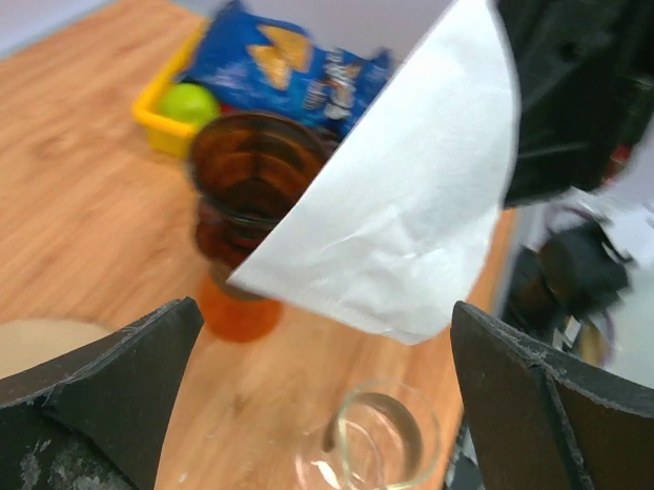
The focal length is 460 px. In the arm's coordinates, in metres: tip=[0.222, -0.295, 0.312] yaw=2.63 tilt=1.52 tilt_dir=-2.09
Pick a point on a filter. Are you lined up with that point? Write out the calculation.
Filter: pixel (395, 226)
Where the gripper would land if lowered vertically: (250, 480)
Gap right in the picture: about 0.027 m
Gap up in the picture: about 0.035 m
Picture right, in the arm's axes = (cos(yaw), sin(yaw)) = (cos(2.63), sin(2.63)) = (-0.872, 0.490)
Picture up, in the arm's axes = (-sin(yaw), cos(yaw)) = (-0.490, -0.872)
Move = gap right * picture right + gap up * picture up = 0.027 * (-0.872, 0.490) + 0.035 * (-0.490, -0.872) = (-0.041, -0.017) m
Goal = tip + move = (0.222, -0.295) + (-0.041, -0.017) = (0.181, -0.312) m
Length of the move = sqrt((-0.041)^2 + (-0.017)^2) = 0.044 m
Lined up (within 0.02 m)? 0.044 >= 0.02, so no
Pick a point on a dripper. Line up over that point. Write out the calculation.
Dripper: pixel (253, 179)
Where the gripper would land if lowered vertically: (250, 480)
Gap right in the picture: about -0.029 m
Gap up in the picture: about 0.192 m
Picture right, in the arm's axes = (cos(yaw), sin(yaw)) = (cos(2.63), sin(2.63)) = (-0.872, 0.490)
Picture up, in the arm's axes = (-sin(yaw), cos(yaw)) = (-0.490, -0.872)
Move = gap right * picture right + gap up * picture up = -0.029 * (-0.872, 0.490) + 0.192 * (-0.490, -0.872) = (-0.069, -0.182) m
Goal = tip + move = (0.222, -0.295) + (-0.069, -0.182) = (0.153, -0.477) m
Length of the move = sqrt((-0.069)^2 + (-0.182)^2) = 0.195 m
Lined up already (within 0.02 m)? 0.195 >= 0.02, so no
